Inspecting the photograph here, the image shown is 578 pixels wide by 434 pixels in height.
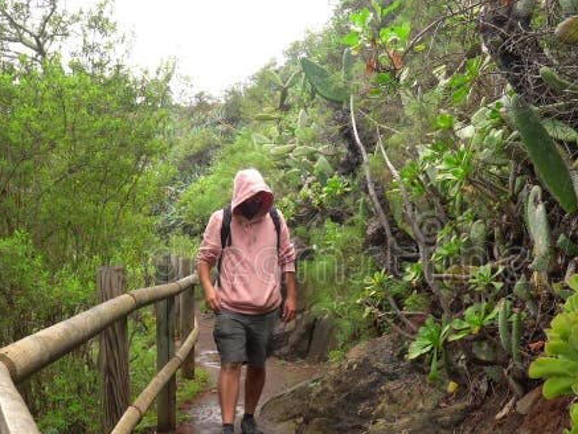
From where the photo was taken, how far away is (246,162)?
11.5 meters

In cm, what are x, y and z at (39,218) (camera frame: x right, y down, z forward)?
(-140, 2, 389)

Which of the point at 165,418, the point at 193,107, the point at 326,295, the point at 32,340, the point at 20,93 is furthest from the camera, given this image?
the point at 193,107

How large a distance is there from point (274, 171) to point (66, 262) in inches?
246

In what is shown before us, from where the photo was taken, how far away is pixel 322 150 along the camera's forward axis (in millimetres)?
7909

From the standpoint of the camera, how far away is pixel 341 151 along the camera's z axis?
7856mm

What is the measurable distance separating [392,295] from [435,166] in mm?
1182

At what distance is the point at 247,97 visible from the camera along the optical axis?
16419 millimetres

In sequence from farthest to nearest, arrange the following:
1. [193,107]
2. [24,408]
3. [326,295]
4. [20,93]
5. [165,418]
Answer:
[193,107] → [326,295] → [165,418] → [20,93] → [24,408]

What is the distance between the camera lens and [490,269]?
11.1ft

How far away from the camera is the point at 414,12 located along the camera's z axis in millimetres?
7425

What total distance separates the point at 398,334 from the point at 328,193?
2.94m

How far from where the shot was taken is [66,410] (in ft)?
12.5

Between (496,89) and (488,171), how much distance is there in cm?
58

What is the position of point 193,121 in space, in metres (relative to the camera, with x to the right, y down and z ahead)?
(-2.50, -2.54, 18.14)

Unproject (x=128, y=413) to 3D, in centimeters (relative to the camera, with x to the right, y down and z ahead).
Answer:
(-68, 84, 287)

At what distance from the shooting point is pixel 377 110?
21.5 ft

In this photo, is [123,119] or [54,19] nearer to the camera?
[123,119]

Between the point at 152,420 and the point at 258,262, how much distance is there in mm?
1633

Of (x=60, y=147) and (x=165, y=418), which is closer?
(x=60, y=147)

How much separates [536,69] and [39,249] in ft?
9.51

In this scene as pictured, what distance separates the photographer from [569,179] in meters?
2.92
